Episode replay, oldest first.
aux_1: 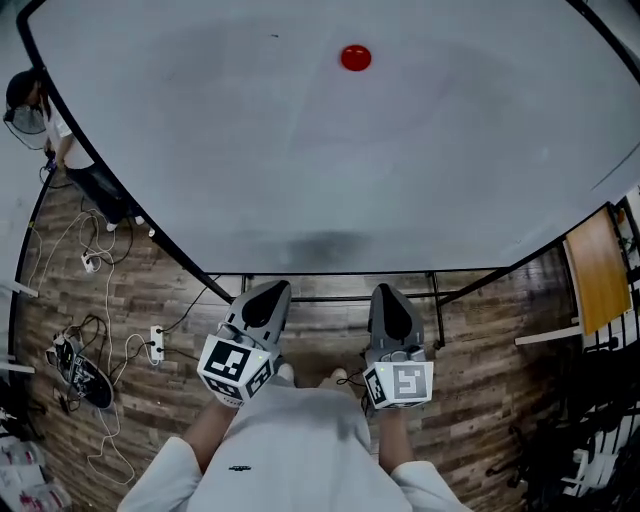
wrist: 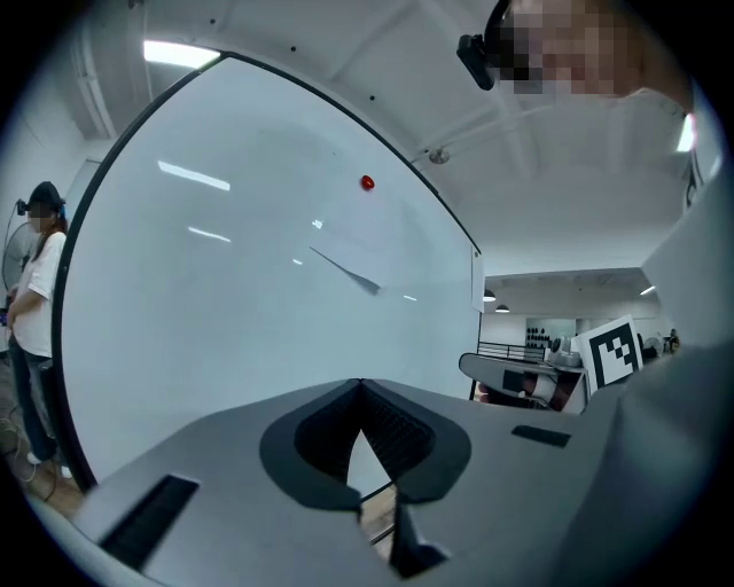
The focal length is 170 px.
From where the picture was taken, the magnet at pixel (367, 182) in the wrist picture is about 29.7 centimeters away.
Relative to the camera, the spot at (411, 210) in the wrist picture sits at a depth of 39.9 centimeters.
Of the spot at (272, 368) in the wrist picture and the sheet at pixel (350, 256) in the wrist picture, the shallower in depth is the spot at (272, 368) in the wrist picture.
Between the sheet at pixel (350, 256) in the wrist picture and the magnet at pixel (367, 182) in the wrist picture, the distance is 15.4 centimeters.
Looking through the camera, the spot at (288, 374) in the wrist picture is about 20.3 centimeters away.
